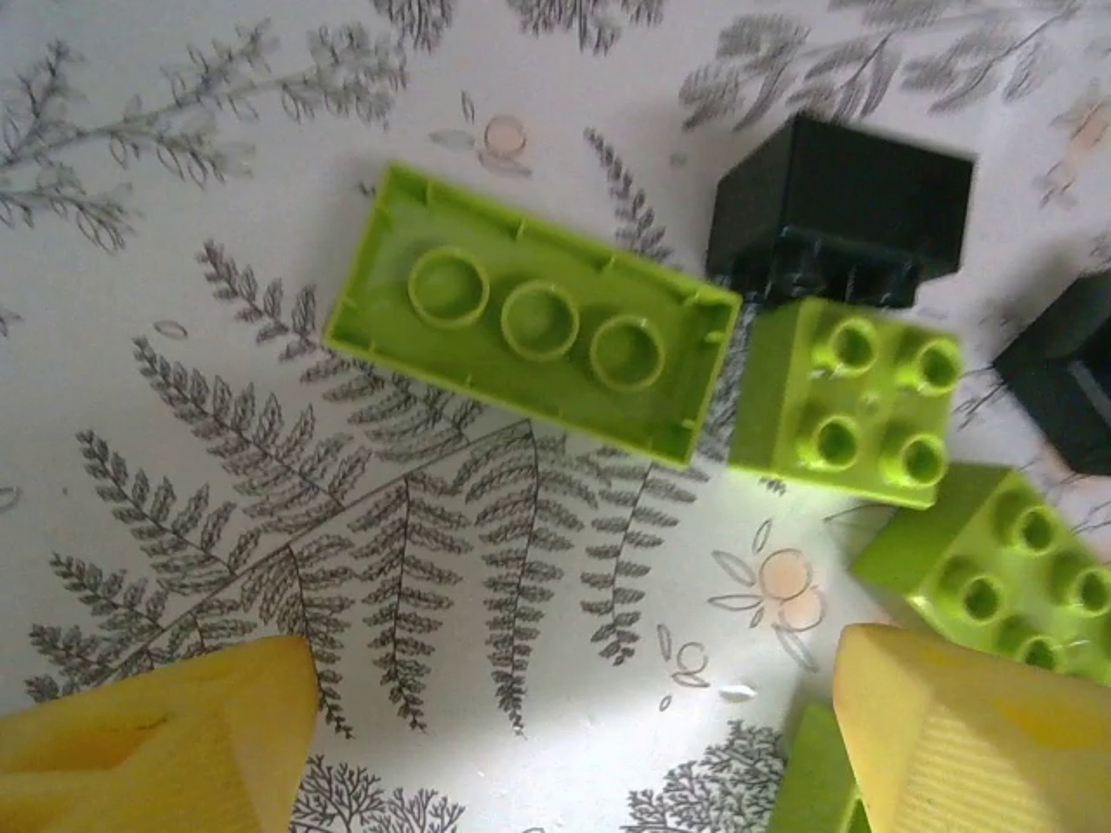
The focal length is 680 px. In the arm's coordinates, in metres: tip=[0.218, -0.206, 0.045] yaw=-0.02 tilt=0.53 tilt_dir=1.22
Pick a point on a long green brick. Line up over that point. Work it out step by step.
Long green brick: at (530, 334)
Where the gripper would land: (540, 610)
Gap right in the picture ≈ -0.003 m
Gap up in the picture ≈ 0.050 m
Picture right, in the arm's axes = (cos(yaw), sin(yaw)) = (cos(-0.02), sin(-0.02)) = (1.000, -0.020)
Picture up, in the arm's axes = (-sin(yaw), cos(yaw)) = (0.020, 1.000)
Move = gap right × picture right + gap up × picture up = -0.003 × (1.000, -0.020) + 0.050 × (0.020, 1.000) = (-0.002, 0.050) m
Target = tip + move = (0.218, -0.206) + (-0.002, 0.050) = (0.216, -0.156) m
Distance to move = √((-0.002)² + 0.050²) = 0.050 m
Lined up before moving (within 0.02 m)? 0.050 ≥ 0.02, so no
